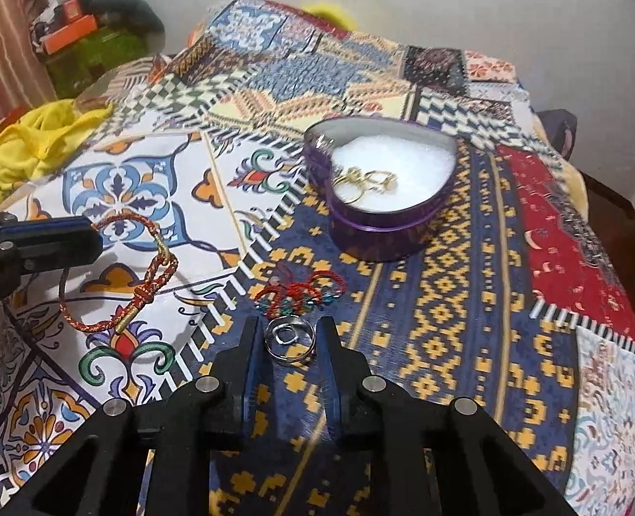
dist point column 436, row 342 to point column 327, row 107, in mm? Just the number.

210

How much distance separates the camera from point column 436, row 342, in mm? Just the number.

124

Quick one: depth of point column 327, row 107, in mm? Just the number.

242

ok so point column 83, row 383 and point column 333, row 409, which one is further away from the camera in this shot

point column 83, row 383

